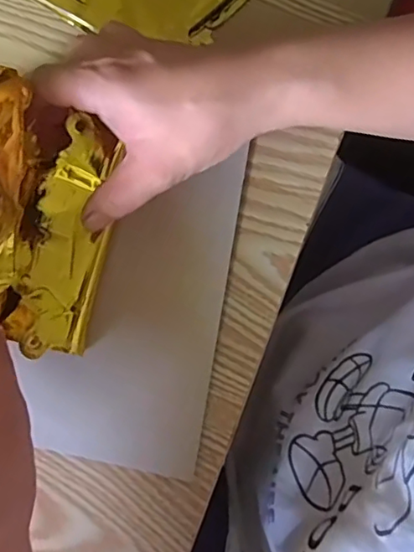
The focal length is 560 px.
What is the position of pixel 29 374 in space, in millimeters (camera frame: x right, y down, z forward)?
(-99, 52, 315)

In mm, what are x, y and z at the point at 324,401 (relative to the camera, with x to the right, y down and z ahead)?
(72, 76, 376)

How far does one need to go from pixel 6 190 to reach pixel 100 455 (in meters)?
0.154

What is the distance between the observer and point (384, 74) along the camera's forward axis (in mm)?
269

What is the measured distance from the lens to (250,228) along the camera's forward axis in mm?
336

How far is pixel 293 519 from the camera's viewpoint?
346mm

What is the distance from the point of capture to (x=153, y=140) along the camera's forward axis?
260 millimetres

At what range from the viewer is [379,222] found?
1.725 ft

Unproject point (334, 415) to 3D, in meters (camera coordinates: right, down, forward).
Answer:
(0.076, 0.082, 0.366)

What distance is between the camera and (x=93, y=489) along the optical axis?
319mm

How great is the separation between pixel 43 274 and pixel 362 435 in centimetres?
20.2

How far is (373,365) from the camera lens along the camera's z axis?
0.363 metres

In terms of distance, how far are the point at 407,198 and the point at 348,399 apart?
25.5cm

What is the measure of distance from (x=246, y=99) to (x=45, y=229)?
13.8 centimetres

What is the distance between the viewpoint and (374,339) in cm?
38.0

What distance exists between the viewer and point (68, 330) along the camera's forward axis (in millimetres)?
310

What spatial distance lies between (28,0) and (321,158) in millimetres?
213
